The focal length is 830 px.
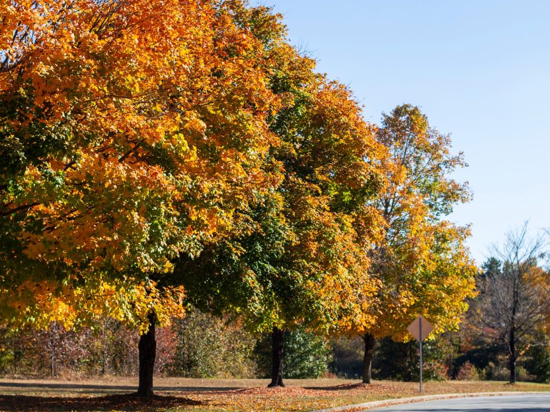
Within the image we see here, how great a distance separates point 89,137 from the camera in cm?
1388

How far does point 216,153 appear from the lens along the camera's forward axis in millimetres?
17555

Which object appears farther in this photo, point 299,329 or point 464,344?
point 464,344

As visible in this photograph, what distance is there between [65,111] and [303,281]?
1100 cm

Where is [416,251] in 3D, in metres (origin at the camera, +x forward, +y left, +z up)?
(33.43, -5.68, -1.86)

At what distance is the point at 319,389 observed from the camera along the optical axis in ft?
108

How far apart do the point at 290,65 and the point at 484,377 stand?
42.0 m

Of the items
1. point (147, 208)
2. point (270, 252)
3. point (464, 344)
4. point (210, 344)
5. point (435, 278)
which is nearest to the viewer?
point (147, 208)

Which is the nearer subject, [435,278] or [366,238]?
[366,238]

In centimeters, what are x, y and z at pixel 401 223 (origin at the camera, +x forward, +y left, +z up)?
(3428, -519, -73)

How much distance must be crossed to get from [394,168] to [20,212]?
835 inches

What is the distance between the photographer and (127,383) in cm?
3277

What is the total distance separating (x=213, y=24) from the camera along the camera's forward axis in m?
21.7

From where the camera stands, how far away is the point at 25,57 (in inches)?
533

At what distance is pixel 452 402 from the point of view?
90.7 feet

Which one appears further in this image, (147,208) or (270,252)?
(270,252)

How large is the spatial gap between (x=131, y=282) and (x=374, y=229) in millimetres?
13903

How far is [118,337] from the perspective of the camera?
125 feet

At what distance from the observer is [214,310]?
21679mm

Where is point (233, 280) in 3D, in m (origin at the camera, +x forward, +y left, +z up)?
(20.73, 1.06, -1.89)

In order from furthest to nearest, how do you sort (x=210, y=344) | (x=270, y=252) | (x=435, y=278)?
(x=210, y=344)
(x=435, y=278)
(x=270, y=252)

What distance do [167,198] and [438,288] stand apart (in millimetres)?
23074

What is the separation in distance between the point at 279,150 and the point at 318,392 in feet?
32.9
